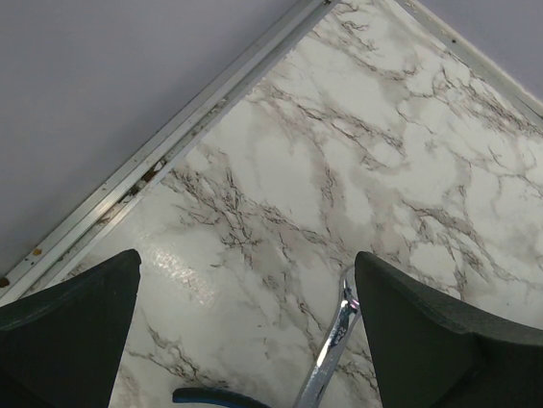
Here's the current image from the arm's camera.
From the camera, how far is the surface at [129, 213] (centimetres)?
Answer:
Roughly 33.6 centimeters.
Find the distance between the surface at [359, 313] and the camera. (in centimetres)
Answer:
Depth: 36.0 centimeters.
Is the surface at [154, 80] nearer the camera than the surface at [304, 119] is?
Answer:
yes
